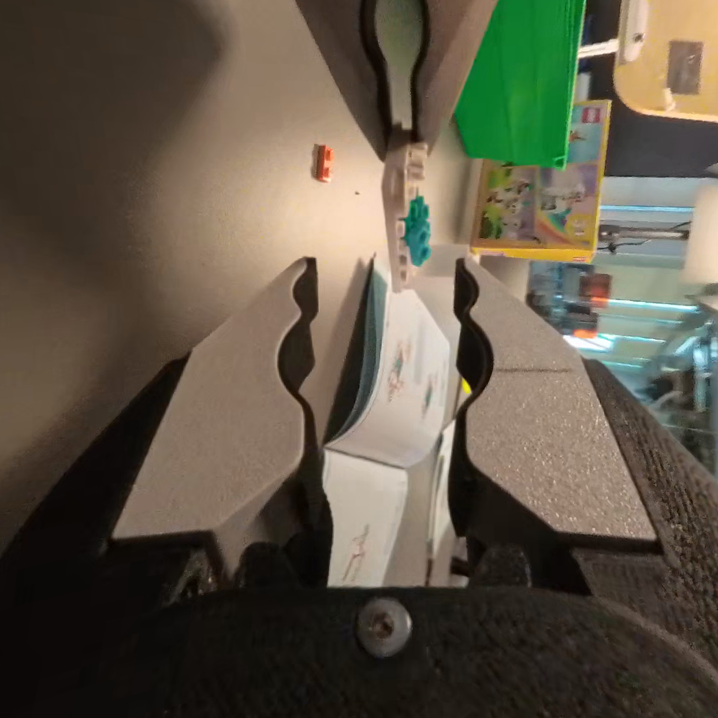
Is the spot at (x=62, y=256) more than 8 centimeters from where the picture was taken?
Yep
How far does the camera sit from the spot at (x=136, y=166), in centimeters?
About 13.1 centimeters from the camera.
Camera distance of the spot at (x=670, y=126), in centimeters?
Roughly 182.0 centimeters.
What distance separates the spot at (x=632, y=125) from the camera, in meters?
1.875 meters, roughly.
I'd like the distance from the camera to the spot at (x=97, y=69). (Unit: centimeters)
About 11.5 centimeters.
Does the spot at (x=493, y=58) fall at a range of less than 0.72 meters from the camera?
Yep
